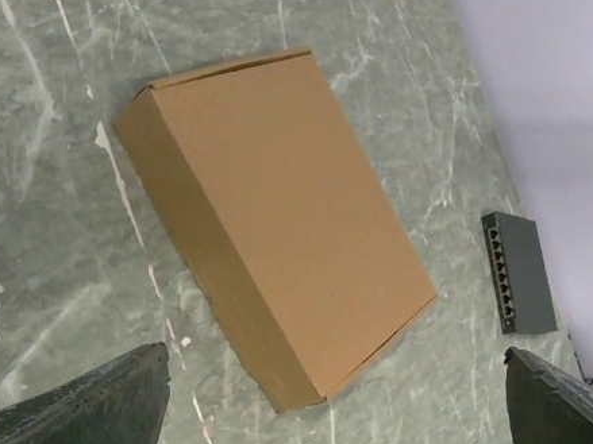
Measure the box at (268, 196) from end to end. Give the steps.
Physical size ≈ 26.1 cm
Edges: (201, 70), (361, 370)
Size in the image = √((361 - 201)² + (370 - 70)²) = 340 px
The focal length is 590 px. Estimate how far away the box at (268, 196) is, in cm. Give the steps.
Depth = focal length · physical size / size in the image = 590 · 26.1 / 340 = 45.3 cm
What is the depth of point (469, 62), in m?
0.87
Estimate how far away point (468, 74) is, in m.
0.85
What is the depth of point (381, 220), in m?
0.54
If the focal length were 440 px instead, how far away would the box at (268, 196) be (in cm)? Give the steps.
Depth = focal length · physical size / size in the image = 440 · 26.1 / 340 = 33.8 cm
